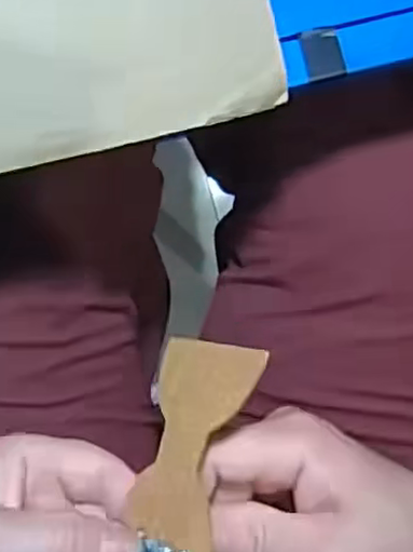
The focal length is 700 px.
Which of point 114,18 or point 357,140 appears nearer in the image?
point 114,18

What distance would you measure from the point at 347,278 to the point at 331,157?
0.217ft

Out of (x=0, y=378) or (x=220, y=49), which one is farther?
(x=0, y=378)

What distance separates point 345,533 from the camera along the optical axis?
273 millimetres

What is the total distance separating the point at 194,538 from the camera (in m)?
0.254

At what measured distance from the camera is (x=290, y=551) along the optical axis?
0.897 ft

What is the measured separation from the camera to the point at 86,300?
40.0 centimetres

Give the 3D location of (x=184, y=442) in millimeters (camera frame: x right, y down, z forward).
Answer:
(-9, 59, 266)

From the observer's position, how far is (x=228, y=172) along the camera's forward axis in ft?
1.456

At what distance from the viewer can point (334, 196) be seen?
39.1 centimetres

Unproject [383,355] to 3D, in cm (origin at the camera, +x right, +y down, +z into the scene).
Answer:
(9.3, 4.1, 39.5)

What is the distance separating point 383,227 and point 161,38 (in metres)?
0.176

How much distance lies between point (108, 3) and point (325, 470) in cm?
20.1

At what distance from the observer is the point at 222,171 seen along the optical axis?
449 millimetres

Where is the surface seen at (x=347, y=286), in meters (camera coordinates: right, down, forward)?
(0.075, 0.004, 0.394)

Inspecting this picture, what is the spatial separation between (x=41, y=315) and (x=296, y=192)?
156 millimetres

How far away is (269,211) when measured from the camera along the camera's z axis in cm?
39.1

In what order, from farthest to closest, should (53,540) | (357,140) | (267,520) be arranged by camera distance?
1. (357,140)
2. (267,520)
3. (53,540)

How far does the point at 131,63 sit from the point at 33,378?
0.635ft

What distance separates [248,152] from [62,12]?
165 mm

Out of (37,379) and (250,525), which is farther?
(37,379)

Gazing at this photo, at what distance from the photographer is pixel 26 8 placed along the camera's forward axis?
0.276 meters

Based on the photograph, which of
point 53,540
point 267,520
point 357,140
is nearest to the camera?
point 53,540
